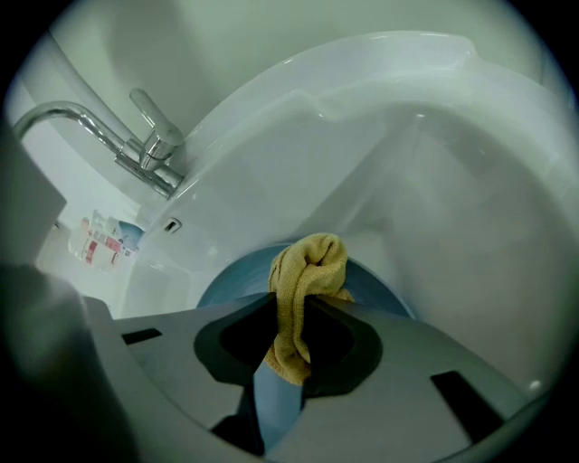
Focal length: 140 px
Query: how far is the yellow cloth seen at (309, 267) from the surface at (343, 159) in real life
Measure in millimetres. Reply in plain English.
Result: Just about 80 millimetres.
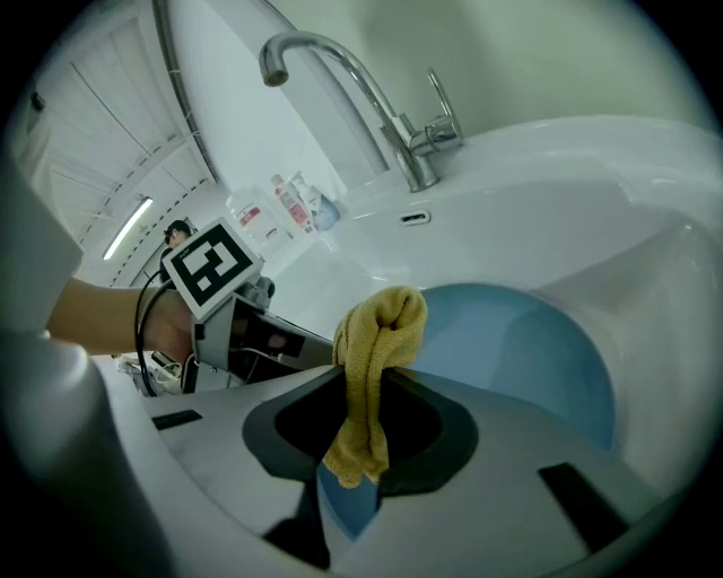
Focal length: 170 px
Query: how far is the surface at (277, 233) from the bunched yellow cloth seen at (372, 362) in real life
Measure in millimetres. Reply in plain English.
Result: Just about 1454 millimetres.
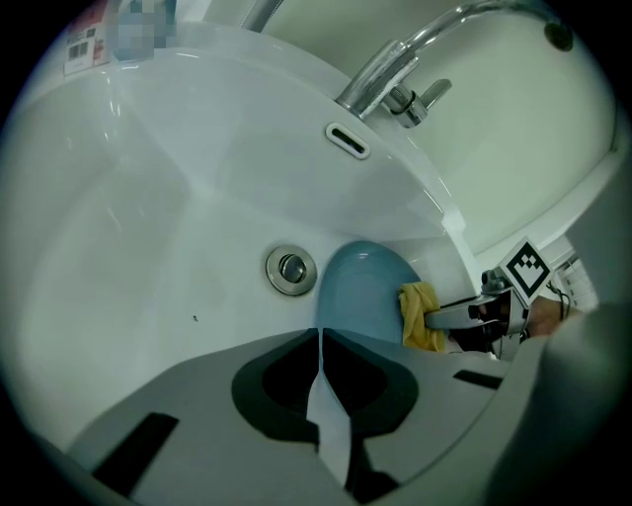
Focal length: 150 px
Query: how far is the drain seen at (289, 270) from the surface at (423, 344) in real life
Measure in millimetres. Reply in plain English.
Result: Just about 219 millimetres.
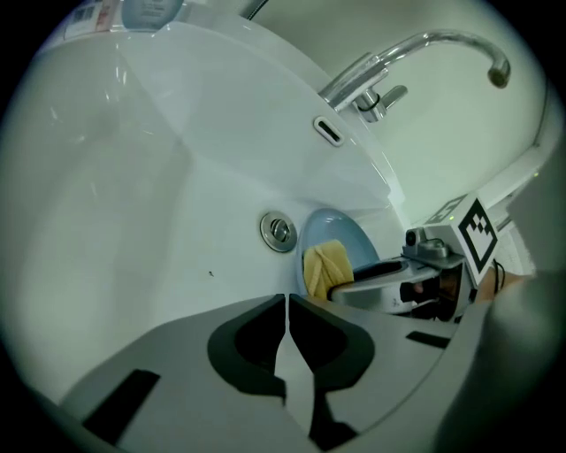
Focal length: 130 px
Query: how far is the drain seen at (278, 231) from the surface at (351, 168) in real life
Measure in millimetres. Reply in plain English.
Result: Just about 161 millimetres.
